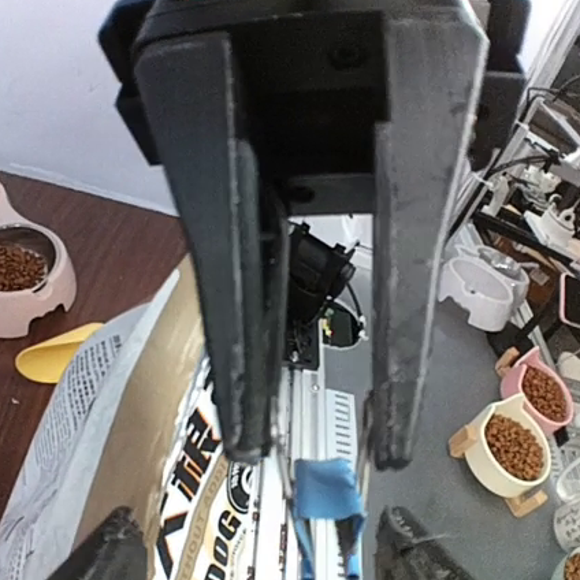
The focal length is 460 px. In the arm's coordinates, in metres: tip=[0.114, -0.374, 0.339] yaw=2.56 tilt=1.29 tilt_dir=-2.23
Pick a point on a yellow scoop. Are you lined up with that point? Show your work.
Yellow scoop: pixel (44, 361)
Going straight down, the gripper lands: below the image
Gap right in the image ~ -0.147 m
Gap up in the image ~ 0.240 m
Image right, in the arm's axes = (cos(yaw), sin(yaw)) = (cos(2.56), sin(2.56)) = (-0.836, 0.549)
Image up, in the arm's axes = (-sin(yaw), cos(yaw)) = (-0.549, -0.836)
Move = gap right * image right + gap up * image up = -0.147 * (-0.836, 0.549) + 0.240 * (-0.549, -0.836) = (-0.009, -0.281) m
Goal = tip + move = (0.114, -0.374) + (-0.009, -0.281) = (0.105, -0.655) m
Length of the move = sqrt((-0.009)**2 + (-0.281)**2) = 0.281 m
Lined up (within 0.02 m)? 0.281 >= 0.02, so no
